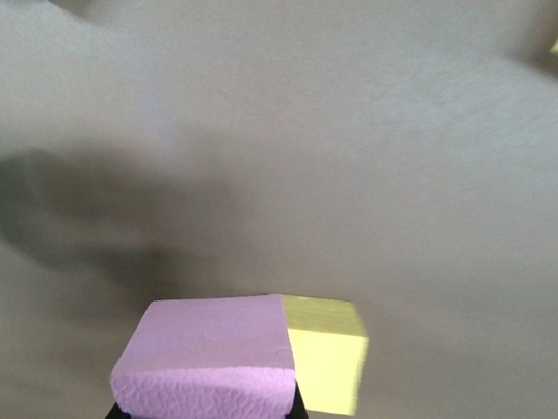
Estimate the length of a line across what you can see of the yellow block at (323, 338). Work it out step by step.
True size ~ 8.1 cm
Opposite edges: (317, 411), (327, 299)
Size in pixels = sqrt((327 - 317)**2 + (411 - 299)**2) = 112 px
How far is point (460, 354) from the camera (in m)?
0.315
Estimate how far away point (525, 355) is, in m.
0.309
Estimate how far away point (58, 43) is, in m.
0.283
